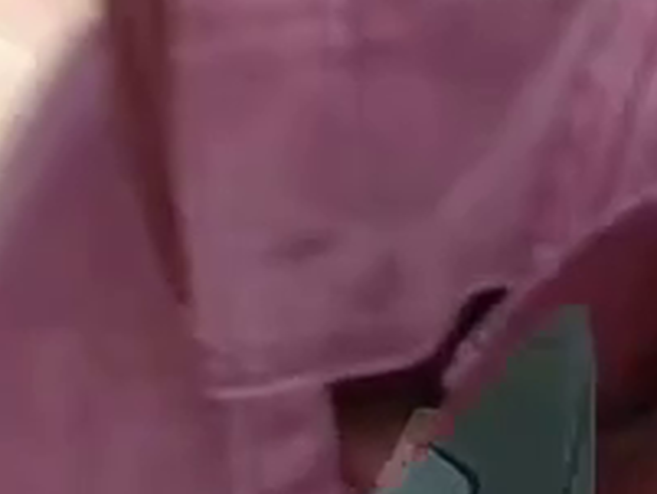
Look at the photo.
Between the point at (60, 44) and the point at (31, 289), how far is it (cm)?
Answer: ~6 centimetres.
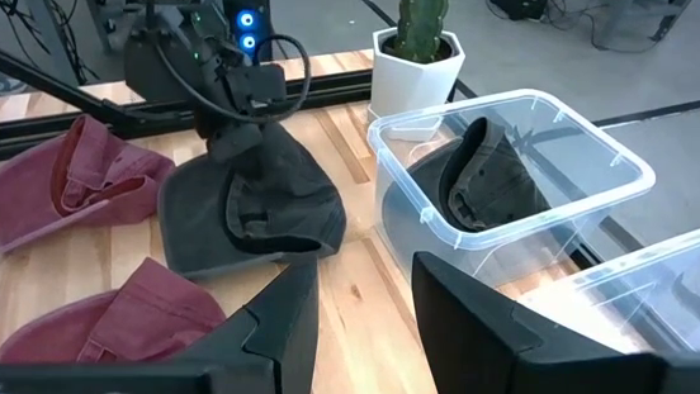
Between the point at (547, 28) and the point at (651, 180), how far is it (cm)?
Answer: ~348 centimetres.
